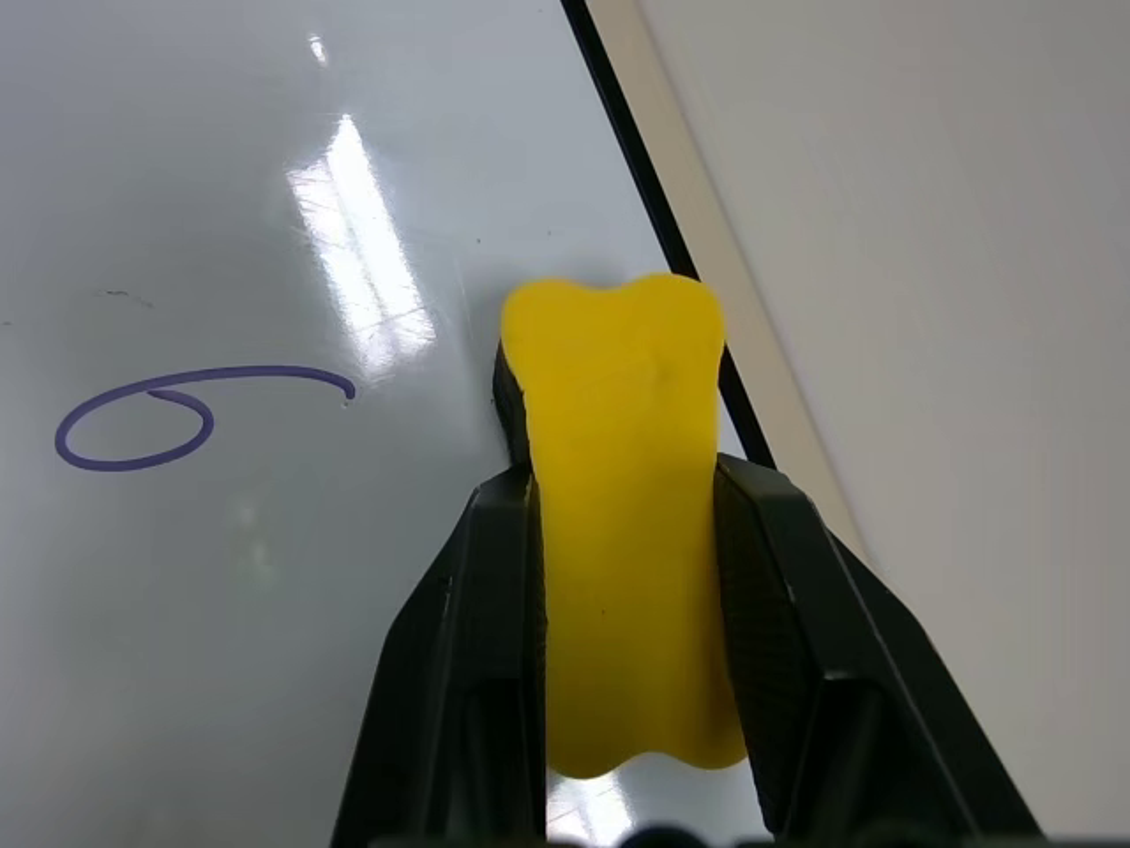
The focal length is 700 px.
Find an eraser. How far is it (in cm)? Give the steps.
Pixel: (632, 532)
Edge pixels: (610, 289), (635, 756)
Span in the image = sqrt((635 - 610)**2 + (756 - 289)**2) = 468 px
Physical span ~ 6.2 cm
Depth = focal length * physical span / span in the image = 700 * 6.2 / 468 = 9.3 cm
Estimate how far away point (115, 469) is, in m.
0.103
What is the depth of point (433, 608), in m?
0.069
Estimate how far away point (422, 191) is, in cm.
11.8
